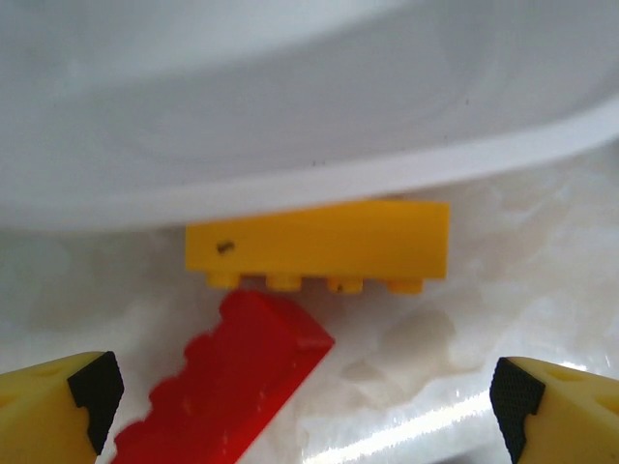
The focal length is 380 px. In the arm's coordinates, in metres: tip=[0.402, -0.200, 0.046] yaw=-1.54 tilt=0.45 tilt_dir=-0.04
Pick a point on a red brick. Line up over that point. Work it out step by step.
Red brick: at (232, 387)
Going straight down, the gripper lands at: (305, 365)
Gap right in the image ≈ -0.019 m
Gap up in the image ≈ -0.005 m
Image right, in the arm's axes = (cos(yaw), sin(yaw)) = (cos(-1.54), sin(-1.54)) = (0.031, -1.000)
Image up, in the arm's axes = (-sin(yaw), cos(yaw)) = (1.000, 0.031)
Move = gap right * image right + gap up * image up = -0.019 * (0.031, -1.000) + (-0.005) * (1.000, 0.031) = (-0.006, 0.019) m
Target = tip + move = (0.402, -0.200) + (-0.006, 0.019) = (0.396, -0.181) m
Length of the move = sqrt((-0.006)^2 + 0.019^2) = 0.01992 m
Lined up before moving (within 0.02 m)? 0.01992 < 0.02, so yes
